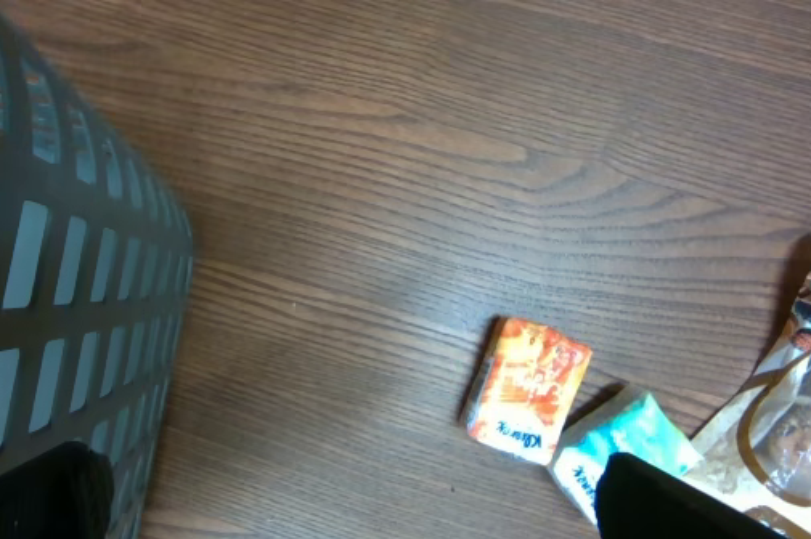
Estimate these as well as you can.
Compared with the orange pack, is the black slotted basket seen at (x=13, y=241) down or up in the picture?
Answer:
up
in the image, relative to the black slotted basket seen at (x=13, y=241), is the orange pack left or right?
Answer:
right
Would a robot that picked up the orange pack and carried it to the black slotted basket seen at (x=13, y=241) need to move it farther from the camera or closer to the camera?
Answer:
closer
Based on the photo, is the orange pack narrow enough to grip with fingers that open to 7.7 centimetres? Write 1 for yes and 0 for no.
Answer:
1
